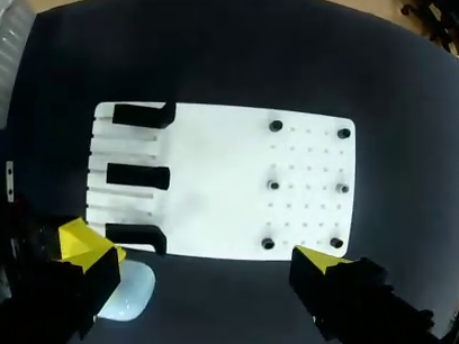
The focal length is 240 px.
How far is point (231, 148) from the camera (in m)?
0.24
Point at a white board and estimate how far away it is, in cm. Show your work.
Pixel: (221, 207)
Edges: (215, 258), (226, 106)
Size in pixels = √((226 - 215)² + (258 - 106)²) = 152 px
Actual size ≈ 15.8 cm
Depth = focal length × actual size / size in pixels = 240 × 15.8 / 152 = 24.9 cm
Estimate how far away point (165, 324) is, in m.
0.24
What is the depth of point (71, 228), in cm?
12.0
